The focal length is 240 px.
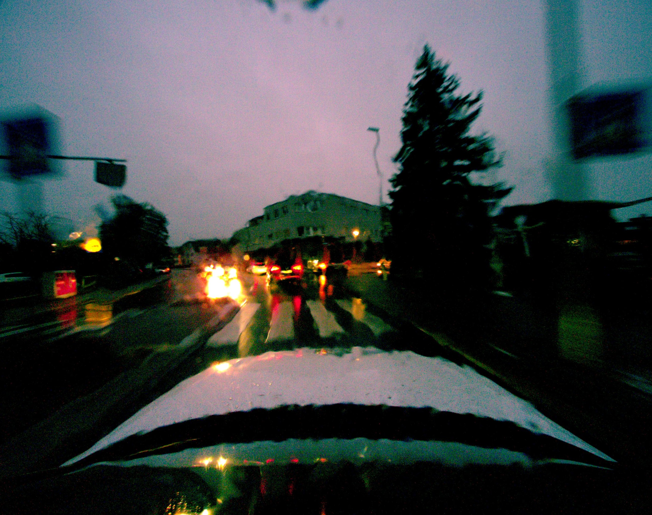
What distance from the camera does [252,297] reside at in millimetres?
9571

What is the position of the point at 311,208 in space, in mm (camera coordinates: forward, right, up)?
(34441, -2767, 6697)

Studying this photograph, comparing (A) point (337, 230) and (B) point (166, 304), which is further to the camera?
(A) point (337, 230)

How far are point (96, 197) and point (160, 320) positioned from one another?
388 cm

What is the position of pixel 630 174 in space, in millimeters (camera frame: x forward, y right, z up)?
(2995, 3683, 993)

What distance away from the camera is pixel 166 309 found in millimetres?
7906

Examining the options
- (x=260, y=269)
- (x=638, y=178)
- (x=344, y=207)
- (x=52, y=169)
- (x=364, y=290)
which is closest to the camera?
(x=638, y=178)

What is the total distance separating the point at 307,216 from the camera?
3426cm

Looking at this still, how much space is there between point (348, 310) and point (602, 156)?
5.75m

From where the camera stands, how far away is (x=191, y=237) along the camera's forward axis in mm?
8898

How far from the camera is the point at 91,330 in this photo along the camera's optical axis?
5.82 m

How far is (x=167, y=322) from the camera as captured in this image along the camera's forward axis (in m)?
6.03

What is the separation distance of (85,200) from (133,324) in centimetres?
388

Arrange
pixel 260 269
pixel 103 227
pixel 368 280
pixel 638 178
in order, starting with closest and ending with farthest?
1. pixel 638 178
2. pixel 368 280
3. pixel 260 269
4. pixel 103 227

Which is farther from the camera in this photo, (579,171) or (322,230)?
(322,230)

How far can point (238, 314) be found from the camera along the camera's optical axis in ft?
22.3

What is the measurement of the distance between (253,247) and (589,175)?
4859 centimetres

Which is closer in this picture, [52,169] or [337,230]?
[52,169]

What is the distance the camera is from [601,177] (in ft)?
10.2

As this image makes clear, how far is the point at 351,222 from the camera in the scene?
39.6 m

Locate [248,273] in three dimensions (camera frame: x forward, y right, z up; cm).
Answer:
(2598, -870, -184)

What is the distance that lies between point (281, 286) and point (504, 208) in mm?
13265

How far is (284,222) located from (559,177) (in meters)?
35.6
